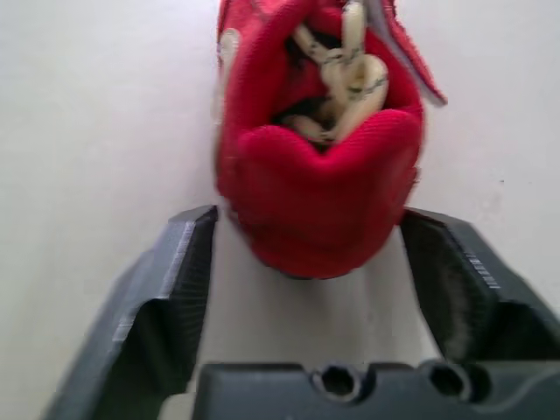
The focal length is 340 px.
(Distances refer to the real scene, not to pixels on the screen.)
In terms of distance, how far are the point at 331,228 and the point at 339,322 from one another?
38mm

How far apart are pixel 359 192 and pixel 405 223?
32 mm

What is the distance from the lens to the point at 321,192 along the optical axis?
0.242 feet

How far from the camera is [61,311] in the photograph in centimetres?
10.4

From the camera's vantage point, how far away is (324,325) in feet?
0.343

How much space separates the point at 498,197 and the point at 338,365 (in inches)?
4.02

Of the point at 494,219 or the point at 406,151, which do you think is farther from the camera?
the point at 494,219

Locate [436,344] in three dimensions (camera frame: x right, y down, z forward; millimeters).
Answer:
(37, 32, 81)

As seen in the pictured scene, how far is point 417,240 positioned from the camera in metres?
0.092

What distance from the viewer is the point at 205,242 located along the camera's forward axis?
87 mm

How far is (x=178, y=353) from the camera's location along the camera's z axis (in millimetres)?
67

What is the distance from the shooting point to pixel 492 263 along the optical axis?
0.228 feet

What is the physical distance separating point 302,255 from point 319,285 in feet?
0.078

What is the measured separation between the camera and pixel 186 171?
125 millimetres

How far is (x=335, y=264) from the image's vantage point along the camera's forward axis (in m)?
0.090

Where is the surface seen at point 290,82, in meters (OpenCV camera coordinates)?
(0.002, -0.035, 0.093)

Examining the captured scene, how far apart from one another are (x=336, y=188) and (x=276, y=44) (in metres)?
0.042

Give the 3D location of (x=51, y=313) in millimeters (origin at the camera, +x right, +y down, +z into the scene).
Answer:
(-71, 32, 103)

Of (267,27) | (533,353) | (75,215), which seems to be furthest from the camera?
(75,215)

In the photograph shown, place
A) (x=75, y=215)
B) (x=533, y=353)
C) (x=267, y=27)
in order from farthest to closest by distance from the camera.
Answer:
1. (x=75, y=215)
2. (x=267, y=27)
3. (x=533, y=353)

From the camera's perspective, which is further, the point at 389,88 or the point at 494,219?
the point at 494,219

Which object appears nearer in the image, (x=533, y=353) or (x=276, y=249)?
(x=533, y=353)

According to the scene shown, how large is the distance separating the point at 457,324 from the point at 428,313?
0.042 feet
